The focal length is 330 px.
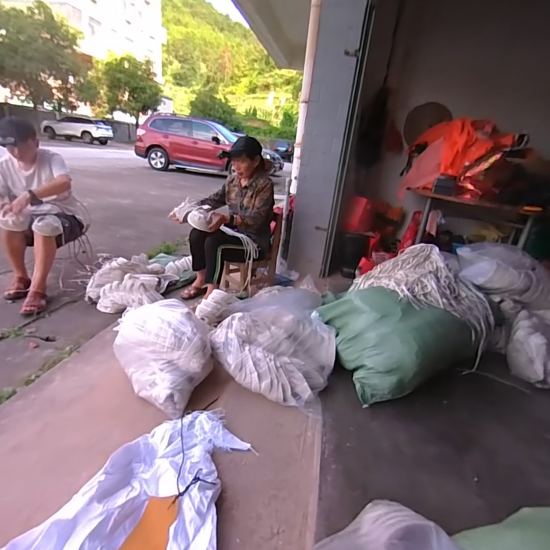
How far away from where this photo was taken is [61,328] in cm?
195.0

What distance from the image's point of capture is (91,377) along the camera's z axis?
1.47 metres

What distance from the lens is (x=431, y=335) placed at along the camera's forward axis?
1352mm

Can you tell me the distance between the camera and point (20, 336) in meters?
1.82

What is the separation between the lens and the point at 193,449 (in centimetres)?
106.4

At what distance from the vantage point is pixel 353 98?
233.3 centimetres

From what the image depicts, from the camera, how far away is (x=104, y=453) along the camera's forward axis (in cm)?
110.2

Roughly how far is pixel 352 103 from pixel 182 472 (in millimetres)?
2419

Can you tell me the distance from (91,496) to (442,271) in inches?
68.95

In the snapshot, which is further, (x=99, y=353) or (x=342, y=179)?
(x=342, y=179)

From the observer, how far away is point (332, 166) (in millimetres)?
2563

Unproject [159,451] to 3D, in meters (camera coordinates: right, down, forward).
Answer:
(-0.378, 0.579, 1.075)

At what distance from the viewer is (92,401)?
1.34 meters

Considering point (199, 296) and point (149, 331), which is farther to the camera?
point (199, 296)

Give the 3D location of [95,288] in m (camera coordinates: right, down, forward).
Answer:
(-1.194, 0.092, 2.185)

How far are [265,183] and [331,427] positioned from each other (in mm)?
1538

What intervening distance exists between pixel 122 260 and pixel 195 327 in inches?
46.10

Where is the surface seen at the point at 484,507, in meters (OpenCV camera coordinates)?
(0.658, 0.730, 1.027)

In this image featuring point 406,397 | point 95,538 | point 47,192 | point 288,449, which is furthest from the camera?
point 47,192

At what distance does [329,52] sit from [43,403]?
2527 mm

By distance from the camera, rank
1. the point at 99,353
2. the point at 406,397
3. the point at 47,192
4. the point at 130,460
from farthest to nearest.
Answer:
1. the point at 47,192
2. the point at 99,353
3. the point at 406,397
4. the point at 130,460

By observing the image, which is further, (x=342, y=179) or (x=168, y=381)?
(x=342, y=179)

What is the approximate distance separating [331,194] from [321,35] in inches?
41.78
